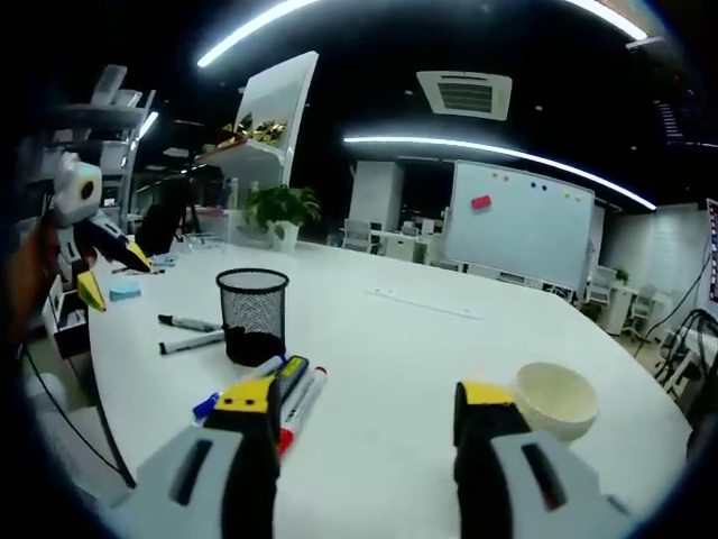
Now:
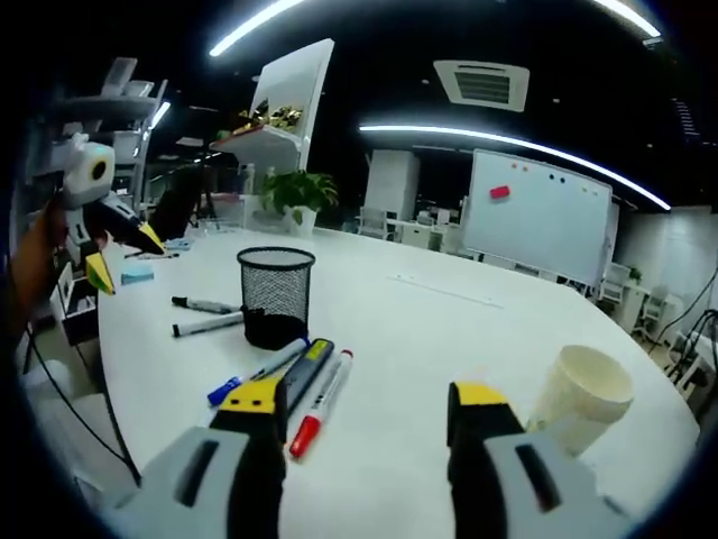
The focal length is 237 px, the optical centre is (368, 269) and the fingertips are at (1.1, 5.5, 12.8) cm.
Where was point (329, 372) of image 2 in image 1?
[302, 388]
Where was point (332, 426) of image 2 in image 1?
[305, 438]
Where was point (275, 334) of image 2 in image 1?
[254, 351]
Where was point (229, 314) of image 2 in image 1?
[212, 332]
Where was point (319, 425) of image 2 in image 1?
[292, 436]
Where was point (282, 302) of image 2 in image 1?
[260, 321]
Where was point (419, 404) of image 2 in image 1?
[391, 417]
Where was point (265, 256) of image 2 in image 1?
[243, 278]
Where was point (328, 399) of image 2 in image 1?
[300, 413]
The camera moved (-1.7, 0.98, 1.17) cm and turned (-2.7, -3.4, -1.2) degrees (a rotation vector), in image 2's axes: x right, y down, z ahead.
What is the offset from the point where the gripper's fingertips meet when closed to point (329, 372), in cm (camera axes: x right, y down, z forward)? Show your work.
In image 1: (302, 388)
Lens distortion: too large to triangulate
Estimated depth ~ 20.5 cm
Right of the camera ~ -3.7 cm
Down from the camera ~ 9.6 cm
From the fingertips = (right, down, depth) - fingertips = (-3.7, 9.6, 20.5) - (1.1, 5.5, 12.8) = (-4.8, 4.1, 7.7) cm
If I closed now, would that point be between the fingertips? no
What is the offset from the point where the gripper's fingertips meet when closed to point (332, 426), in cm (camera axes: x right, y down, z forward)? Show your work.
In image 1: (305, 438)
Lens distortion: too large to triangulate
Estimated depth ~ 15.2 cm
Right of the camera ~ -2.8 cm
Down from the camera ~ 12.1 cm
From the fingertips = (right, down, depth) - fingertips = (-2.8, 12.1, 15.2) - (1.1, 5.5, 12.8) = (-3.9, 6.6, 2.4) cm
If I closed now, would that point be between the fingertips? no
